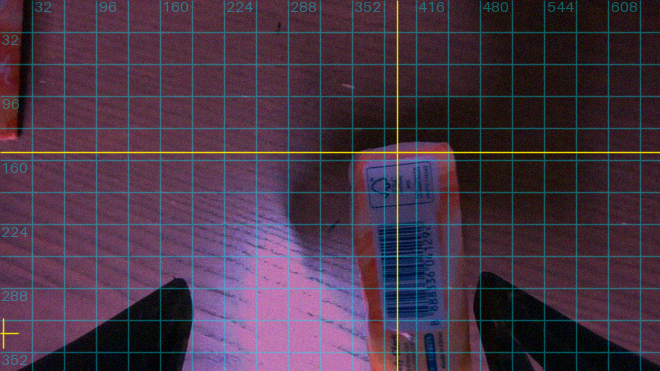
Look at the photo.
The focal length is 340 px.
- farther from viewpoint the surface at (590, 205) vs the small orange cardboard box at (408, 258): The surface at (590, 205)
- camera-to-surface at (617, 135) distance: 12.4 cm
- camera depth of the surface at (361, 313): 14.3 cm
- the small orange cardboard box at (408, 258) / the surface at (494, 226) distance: 6.6 cm
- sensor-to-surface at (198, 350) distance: 15.6 cm
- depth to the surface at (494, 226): 13.3 cm
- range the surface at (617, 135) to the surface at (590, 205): 2.8 cm
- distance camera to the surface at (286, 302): 14.8 cm
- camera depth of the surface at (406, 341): 8.8 cm
